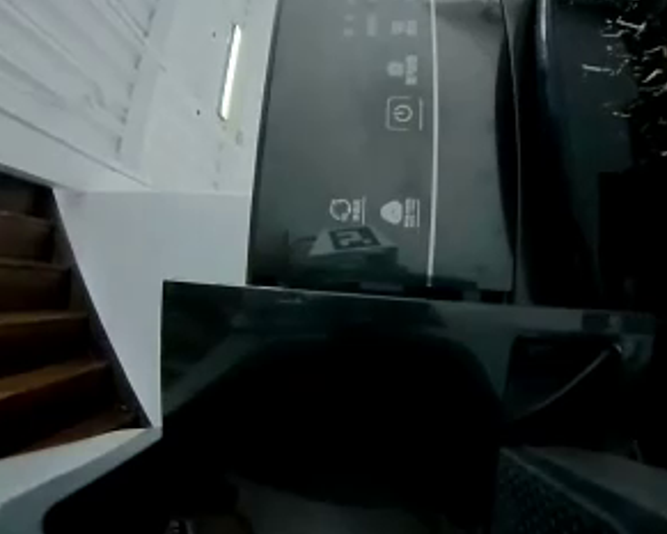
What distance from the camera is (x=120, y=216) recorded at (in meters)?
1.68

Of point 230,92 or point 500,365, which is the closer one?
point 500,365

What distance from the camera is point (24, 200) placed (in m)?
1.47

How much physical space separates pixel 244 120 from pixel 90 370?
3691 mm

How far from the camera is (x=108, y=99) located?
6.927ft

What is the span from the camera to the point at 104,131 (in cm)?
213.0

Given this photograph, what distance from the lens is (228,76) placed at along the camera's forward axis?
11.427 ft

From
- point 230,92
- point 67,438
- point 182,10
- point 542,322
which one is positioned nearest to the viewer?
point 542,322

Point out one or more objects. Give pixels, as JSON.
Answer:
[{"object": "control panel", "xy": [383, 85]}]

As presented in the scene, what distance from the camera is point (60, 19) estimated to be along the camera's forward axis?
4.893 ft

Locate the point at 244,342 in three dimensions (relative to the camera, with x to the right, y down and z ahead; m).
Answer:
(-0.022, 0.019, 0.084)

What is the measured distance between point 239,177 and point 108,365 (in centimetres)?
358.6

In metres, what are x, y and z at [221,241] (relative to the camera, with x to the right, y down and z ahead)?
(-0.556, -0.127, 1.666)

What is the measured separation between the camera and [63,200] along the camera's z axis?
1661 millimetres

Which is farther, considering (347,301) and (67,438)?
(67,438)

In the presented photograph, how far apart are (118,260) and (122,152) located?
116.6 centimetres

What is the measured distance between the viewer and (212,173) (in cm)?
408.2

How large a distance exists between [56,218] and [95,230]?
0.24m
